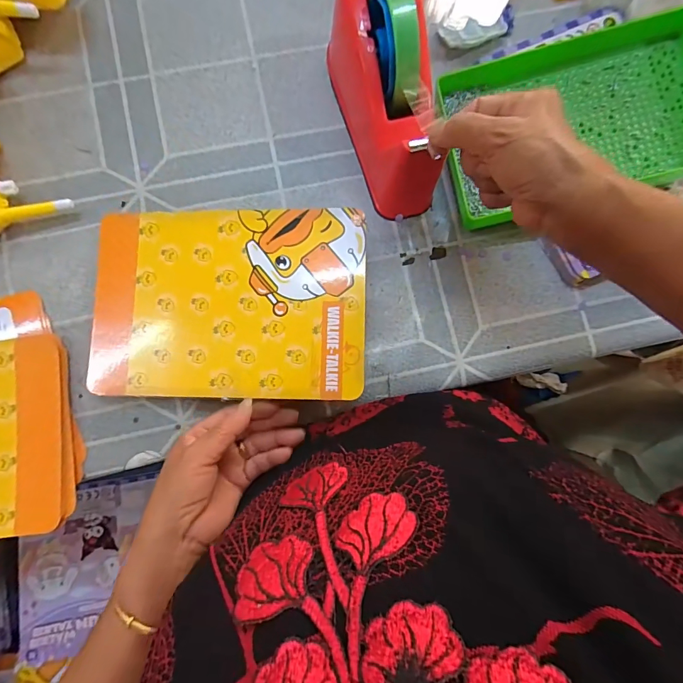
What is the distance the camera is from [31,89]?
0.397 metres

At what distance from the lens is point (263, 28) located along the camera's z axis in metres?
0.419

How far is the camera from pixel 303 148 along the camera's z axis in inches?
15.96

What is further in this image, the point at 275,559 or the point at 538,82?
the point at 538,82

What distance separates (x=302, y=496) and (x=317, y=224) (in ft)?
0.748

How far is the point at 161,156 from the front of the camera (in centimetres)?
39.7

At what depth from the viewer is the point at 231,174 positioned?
39.7 cm

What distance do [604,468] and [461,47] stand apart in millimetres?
614

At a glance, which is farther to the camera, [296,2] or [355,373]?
[296,2]

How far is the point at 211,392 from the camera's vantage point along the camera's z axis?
33.5cm

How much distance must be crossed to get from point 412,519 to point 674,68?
0.494 m

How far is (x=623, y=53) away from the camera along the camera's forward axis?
1.273 ft

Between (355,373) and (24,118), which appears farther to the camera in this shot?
(24,118)

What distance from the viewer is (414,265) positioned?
15.45 inches

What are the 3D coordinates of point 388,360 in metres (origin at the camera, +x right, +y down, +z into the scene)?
(0.046, 0.020, 0.375)

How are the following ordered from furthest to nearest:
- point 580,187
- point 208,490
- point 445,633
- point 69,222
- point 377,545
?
point 69,222 → point 208,490 → point 580,187 → point 377,545 → point 445,633

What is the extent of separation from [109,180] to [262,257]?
18.6cm

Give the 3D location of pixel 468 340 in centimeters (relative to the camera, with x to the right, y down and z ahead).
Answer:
(12.6, 0.0, 38.3)

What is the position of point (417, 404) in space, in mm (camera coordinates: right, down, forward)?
(66, 55, 330)

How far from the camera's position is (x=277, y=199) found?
395 millimetres

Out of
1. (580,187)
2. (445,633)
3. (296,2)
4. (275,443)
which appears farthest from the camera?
(296,2)

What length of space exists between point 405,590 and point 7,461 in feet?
1.216

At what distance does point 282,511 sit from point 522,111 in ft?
0.992
